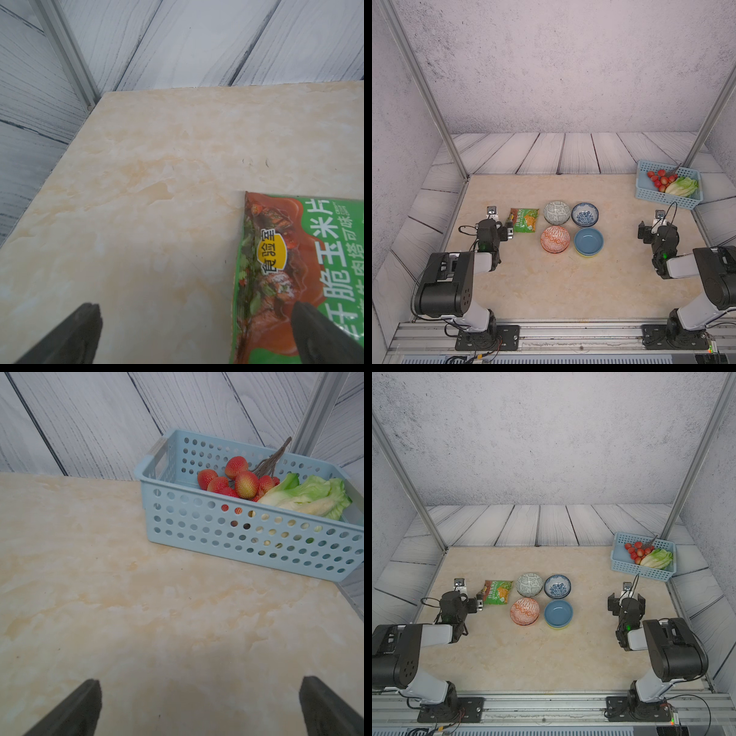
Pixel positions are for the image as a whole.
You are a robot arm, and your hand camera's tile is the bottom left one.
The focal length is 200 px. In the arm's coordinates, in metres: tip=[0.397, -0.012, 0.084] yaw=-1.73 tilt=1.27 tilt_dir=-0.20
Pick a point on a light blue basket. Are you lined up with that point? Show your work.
Light blue basket: pixel (255, 536)
Spot straight below the gripper: (183, 717)
Error right in the image ≈ 0.069 m
Error up in the image ≈ 0.154 m
Image right, in the arm's axes = (cos(yaw), sin(yaw)) = (cos(-1.73), sin(-1.73)) = (-0.159, -0.987)
Image up, in the arm's axes = (-sin(yaw), cos(yaw)) = (0.987, -0.159)
Move = error right · image right + error up · image up = 0.069 · (-0.159, -0.987) + 0.154 · (0.987, -0.159) = (0.141, -0.093) m
Goal = tip + move = (0.397, -0.012) + (0.141, -0.093) = (0.538, -0.105) m
Length of the move = √(0.141² + (-0.093)²) = 0.169 m
Lined up (within 0.02 m)? 0.169 ≥ 0.02, so no
